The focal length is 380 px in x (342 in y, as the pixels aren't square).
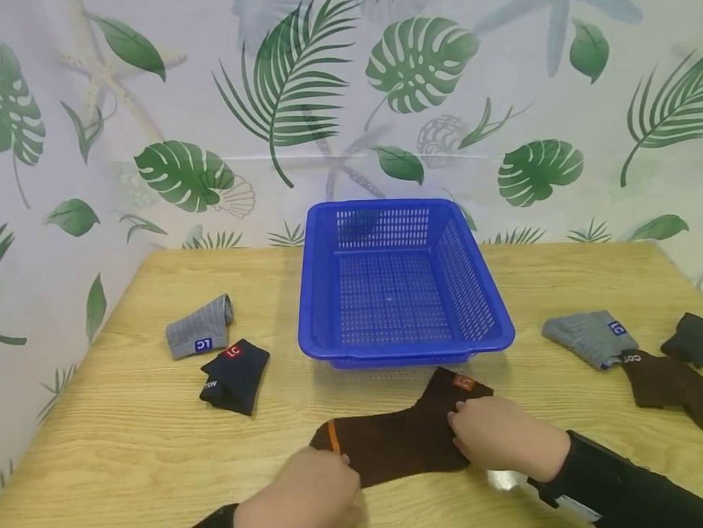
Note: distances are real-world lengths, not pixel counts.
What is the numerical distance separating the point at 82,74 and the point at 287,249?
1.337ft

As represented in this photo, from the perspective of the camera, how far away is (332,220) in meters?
0.696

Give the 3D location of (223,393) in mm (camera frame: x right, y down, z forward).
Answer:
(-161, 182, 490)

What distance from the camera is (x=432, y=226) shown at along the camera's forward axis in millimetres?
698

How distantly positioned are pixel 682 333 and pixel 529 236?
0.299 metres

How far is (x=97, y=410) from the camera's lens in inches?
20.31

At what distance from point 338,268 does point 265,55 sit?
381 mm

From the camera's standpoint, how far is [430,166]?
63.8 centimetres

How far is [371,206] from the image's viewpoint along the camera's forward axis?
0.688 m

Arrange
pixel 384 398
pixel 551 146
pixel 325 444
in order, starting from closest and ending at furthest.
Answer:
1. pixel 325 444
2. pixel 384 398
3. pixel 551 146

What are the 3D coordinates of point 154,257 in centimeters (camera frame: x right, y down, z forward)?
(-37.6, -1.4, 74.4)

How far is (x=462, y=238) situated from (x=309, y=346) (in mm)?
320

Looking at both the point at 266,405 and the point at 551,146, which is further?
the point at 551,146

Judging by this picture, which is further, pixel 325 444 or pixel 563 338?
pixel 563 338

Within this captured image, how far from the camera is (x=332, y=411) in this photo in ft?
1.614

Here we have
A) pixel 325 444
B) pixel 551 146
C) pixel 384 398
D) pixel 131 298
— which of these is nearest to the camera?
pixel 325 444

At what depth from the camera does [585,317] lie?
1.891 ft

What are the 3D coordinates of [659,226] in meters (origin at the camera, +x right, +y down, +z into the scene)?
(0.589, -0.079, 0.696)

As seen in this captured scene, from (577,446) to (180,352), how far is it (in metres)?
0.507

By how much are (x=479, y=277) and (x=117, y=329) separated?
56.3 centimetres

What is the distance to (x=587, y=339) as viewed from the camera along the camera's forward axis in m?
0.532

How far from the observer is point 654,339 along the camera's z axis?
1.815ft

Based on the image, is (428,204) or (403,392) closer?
(403,392)
